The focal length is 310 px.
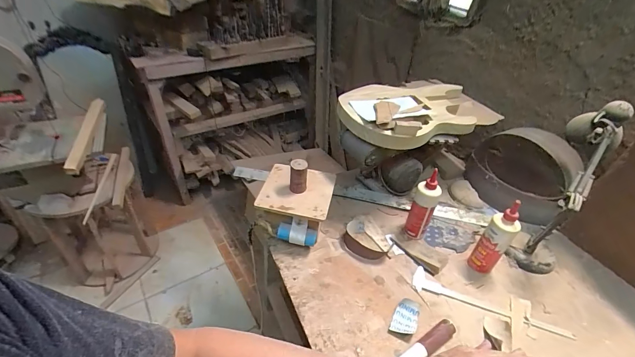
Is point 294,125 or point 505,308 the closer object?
point 505,308

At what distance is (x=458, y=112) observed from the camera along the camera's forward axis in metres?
1.009

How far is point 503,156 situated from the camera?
1223 millimetres

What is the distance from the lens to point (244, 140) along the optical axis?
1952 mm

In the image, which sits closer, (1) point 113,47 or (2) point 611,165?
(2) point 611,165

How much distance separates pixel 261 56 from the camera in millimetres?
1511

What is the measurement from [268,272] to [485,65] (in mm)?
1201

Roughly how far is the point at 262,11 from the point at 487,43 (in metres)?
1.006

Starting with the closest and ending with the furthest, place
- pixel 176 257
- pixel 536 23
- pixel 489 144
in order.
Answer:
pixel 536 23
pixel 489 144
pixel 176 257

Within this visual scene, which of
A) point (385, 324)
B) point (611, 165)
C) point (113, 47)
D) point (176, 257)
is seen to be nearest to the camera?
point (385, 324)

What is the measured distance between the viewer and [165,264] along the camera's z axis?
1627 millimetres

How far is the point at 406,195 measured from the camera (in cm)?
111.6

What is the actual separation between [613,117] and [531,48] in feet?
1.282

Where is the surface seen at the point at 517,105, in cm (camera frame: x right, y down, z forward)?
(76.0, -27.8, 117.5)

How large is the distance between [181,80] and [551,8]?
1.352 m

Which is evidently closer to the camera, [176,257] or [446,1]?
[446,1]

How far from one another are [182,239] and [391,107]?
1.413 m

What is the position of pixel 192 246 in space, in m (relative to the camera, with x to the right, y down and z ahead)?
(-0.695, 0.381, 1.726)

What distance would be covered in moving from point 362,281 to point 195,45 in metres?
1.234

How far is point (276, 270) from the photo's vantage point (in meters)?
1.297

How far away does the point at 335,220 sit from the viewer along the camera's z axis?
1.012 metres

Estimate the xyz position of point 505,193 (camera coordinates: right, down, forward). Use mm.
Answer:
(647, 52, 1067)

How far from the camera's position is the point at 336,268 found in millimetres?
857
